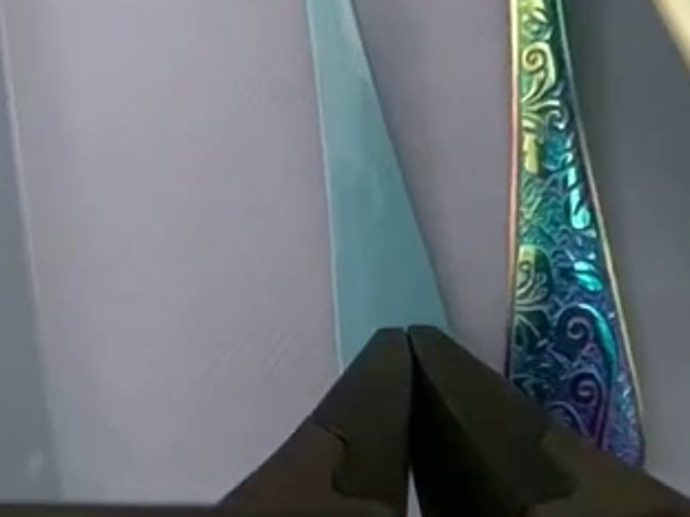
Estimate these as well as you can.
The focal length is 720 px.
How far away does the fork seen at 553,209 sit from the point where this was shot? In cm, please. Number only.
9.7
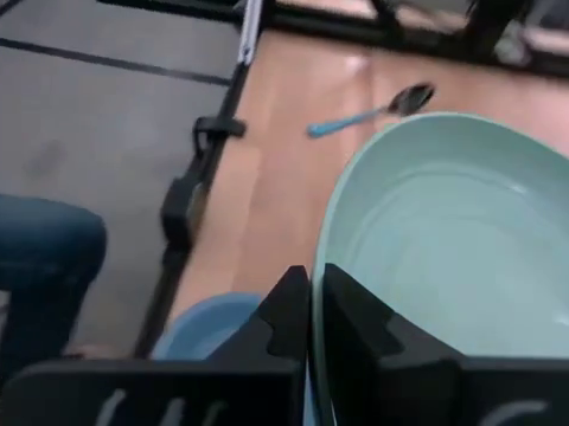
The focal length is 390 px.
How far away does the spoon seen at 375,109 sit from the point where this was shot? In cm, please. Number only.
54.6
